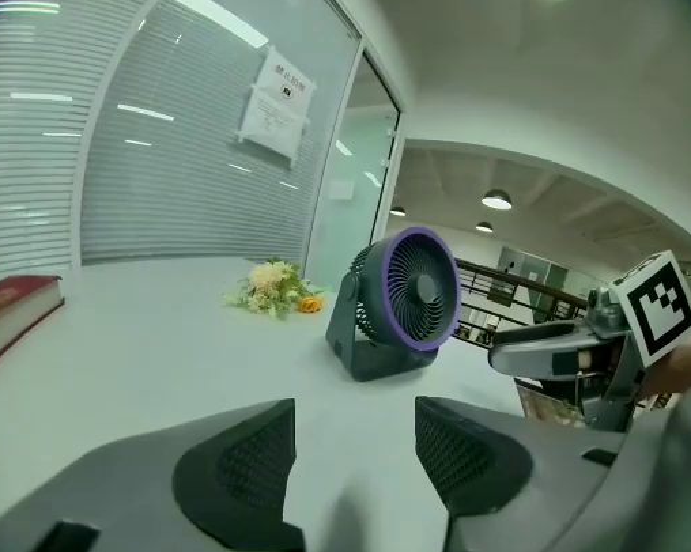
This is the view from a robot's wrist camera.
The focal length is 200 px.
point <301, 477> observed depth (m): 0.106
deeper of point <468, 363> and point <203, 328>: point <468, 363>
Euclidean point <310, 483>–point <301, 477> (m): 0.008
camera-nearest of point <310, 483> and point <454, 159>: point <310, 483>
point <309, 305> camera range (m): 0.413
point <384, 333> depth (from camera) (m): 0.219
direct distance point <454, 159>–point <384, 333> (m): 4.153
